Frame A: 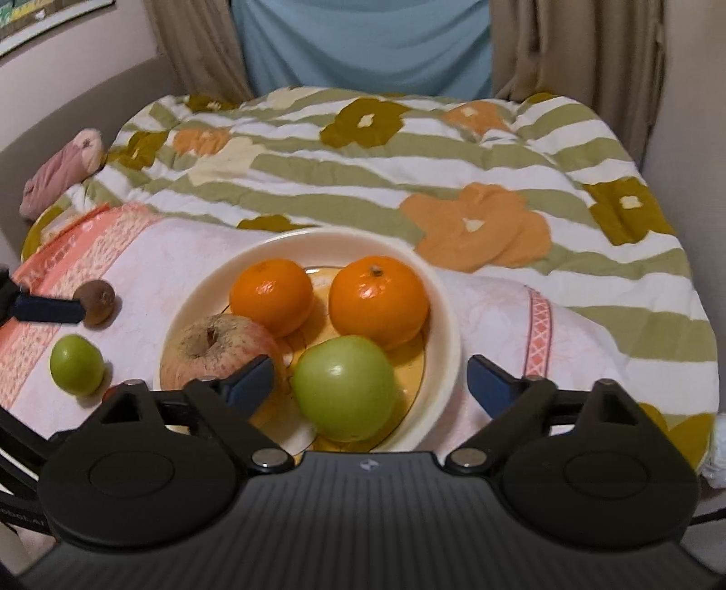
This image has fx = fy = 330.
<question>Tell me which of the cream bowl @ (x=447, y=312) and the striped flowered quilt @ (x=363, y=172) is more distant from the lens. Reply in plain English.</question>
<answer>As for the cream bowl @ (x=447, y=312) and the striped flowered quilt @ (x=363, y=172), the farther away is the striped flowered quilt.</answer>
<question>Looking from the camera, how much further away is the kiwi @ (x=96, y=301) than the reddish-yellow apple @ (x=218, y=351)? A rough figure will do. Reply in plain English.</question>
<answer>Relative to the reddish-yellow apple @ (x=218, y=351), the kiwi @ (x=96, y=301) is further back by 101 mm.</answer>
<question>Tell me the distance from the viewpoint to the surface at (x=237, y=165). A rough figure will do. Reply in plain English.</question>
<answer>The range from the camera to the surface at (x=237, y=165) is 830 mm.</answer>
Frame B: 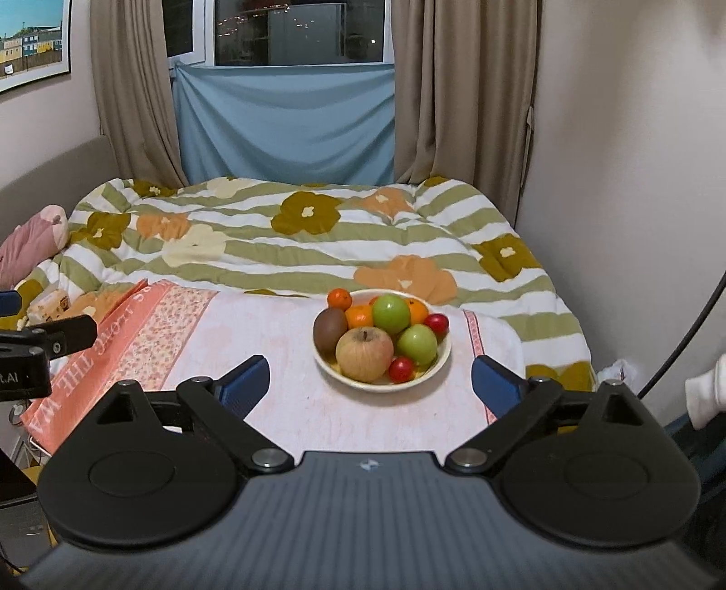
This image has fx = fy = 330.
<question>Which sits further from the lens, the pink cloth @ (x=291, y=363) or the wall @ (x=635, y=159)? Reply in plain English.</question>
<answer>Of the wall @ (x=635, y=159) and the pink cloth @ (x=291, y=363), the more distant from the viewpoint is the wall.</answer>
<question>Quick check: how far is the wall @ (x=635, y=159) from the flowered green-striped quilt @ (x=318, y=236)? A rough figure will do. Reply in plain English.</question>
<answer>The distance separating the wall @ (x=635, y=159) and the flowered green-striped quilt @ (x=318, y=236) is roughly 1022 mm.</answer>
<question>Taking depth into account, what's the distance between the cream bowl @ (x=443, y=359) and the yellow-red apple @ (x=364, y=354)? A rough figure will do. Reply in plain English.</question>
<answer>The Euclidean distance from the cream bowl @ (x=443, y=359) to the yellow-red apple @ (x=364, y=354) measures 109 mm.</answer>
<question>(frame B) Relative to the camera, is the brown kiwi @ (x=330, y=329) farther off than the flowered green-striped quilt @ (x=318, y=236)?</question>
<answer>No.</answer>
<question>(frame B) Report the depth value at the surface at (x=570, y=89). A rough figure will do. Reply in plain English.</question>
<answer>The surface at (x=570, y=89) has a depth from the camera of 957 mm.</answer>
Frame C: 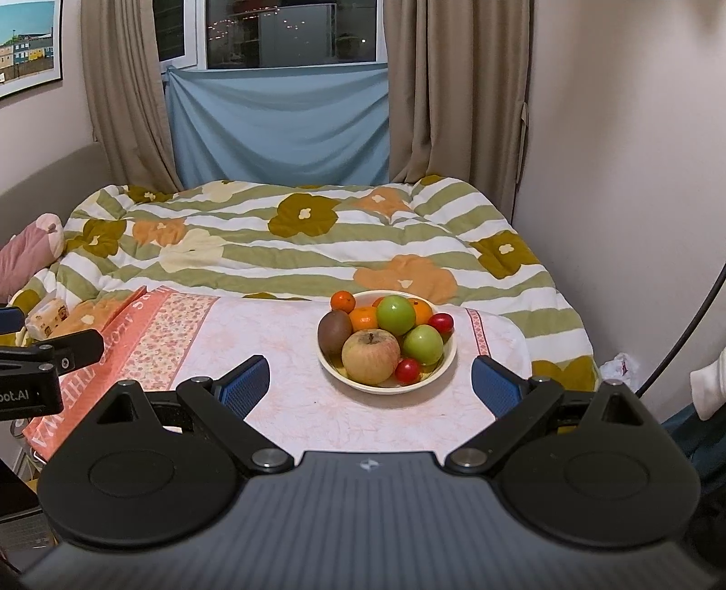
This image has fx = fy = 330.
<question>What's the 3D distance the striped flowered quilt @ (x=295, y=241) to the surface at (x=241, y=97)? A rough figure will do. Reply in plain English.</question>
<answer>A straight line from the striped flowered quilt @ (x=295, y=241) to the surface at (x=241, y=97) would be 934 mm long.</answer>
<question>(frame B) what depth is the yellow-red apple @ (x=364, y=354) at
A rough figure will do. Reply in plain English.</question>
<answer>The range from the camera to the yellow-red apple @ (x=364, y=354) is 401 mm.</answer>
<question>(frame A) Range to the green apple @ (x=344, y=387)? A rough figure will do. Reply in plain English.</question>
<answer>The distance from the camera to the green apple @ (x=344, y=387) is 154 mm.</answer>
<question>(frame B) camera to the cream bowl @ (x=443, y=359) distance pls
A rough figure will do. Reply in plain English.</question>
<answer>The distance from the camera to the cream bowl @ (x=443, y=359) is 433 mm.</answer>
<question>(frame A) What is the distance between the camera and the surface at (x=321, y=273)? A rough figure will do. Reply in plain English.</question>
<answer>The depth of the surface at (x=321, y=273) is 268 mm.</answer>
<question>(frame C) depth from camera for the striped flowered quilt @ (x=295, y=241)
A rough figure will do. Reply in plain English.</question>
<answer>The camera depth at the striped flowered quilt @ (x=295, y=241) is 1075 mm.</answer>
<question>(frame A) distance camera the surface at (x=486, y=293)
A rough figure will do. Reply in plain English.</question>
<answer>The surface at (x=486, y=293) appears at a camera distance of 249 mm.</answer>
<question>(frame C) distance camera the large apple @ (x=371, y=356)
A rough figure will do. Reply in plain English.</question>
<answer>Relative to the camera, the large apple @ (x=371, y=356) sits at a depth of 397 mm.</answer>
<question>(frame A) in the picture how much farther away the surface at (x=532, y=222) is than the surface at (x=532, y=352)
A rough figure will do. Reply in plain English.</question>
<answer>The additional distance from the camera to the surface at (x=532, y=222), beyond the surface at (x=532, y=352), is 334 mm.</answer>
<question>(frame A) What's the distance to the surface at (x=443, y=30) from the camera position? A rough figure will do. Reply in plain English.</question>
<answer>The surface at (x=443, y=30) lies at roughly 1038 mm from the camera.</answer>
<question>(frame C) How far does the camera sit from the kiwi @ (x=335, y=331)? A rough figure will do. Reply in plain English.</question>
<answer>The camera depth at the kiwi @ (x=335, y=331) is 442 mm.</answer>
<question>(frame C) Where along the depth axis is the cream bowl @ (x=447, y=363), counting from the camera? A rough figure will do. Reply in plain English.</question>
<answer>Seen from the camera, the cream bowl @ (x=447, y=363) lies at a depth of 423 mm.</answer>
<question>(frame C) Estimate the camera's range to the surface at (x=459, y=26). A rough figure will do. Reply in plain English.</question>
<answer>Seen from the camera, the surface at (x=459, y=26) lies at a depth of 1054 mm.</answer>
